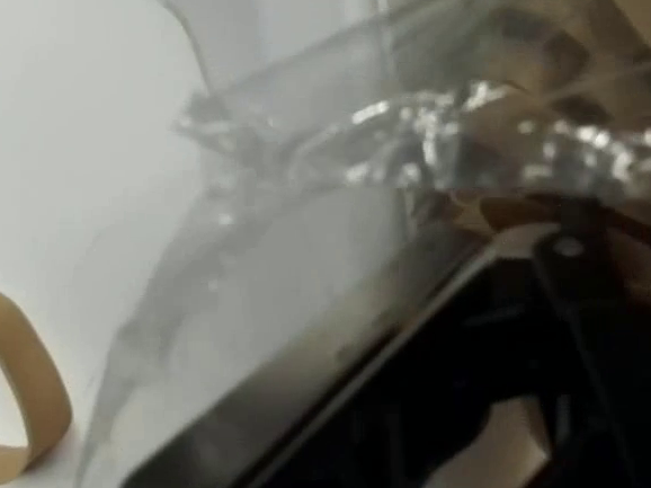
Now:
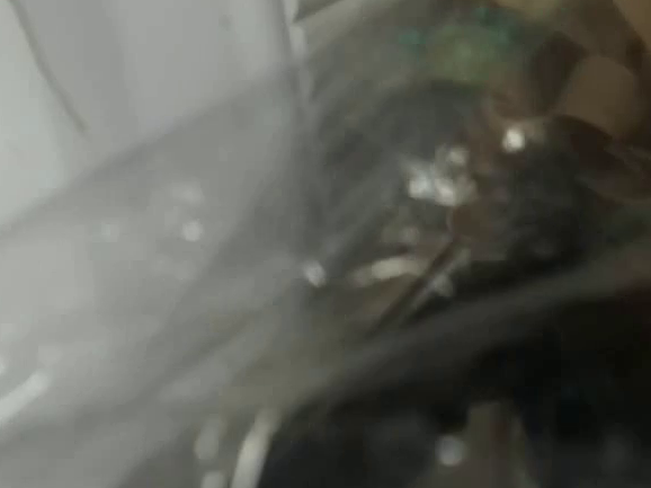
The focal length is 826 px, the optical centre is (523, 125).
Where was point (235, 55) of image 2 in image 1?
[345, 74]
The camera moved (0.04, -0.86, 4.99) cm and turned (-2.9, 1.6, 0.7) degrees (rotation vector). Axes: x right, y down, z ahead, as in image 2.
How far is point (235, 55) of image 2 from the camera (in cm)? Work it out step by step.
Same point in image 1: (345, 74)
Lens distortion: small
Corrected for the turn = (345, 74) rotated by (2.9, -1.6, -0.7) degrees = (319, 34)
Parallax in x = 319 − 235 = 84 px
Pixels from centre = 319 − 523 = -204 px
Depth = (focal length × move right − pixels from centre × move ahead) / parallax = (826 × 0.04 − (-204) × 4.99) / 84 = (33.04 − (-1017.96)) / 84 = 1051 / 84 = 12.5 cm
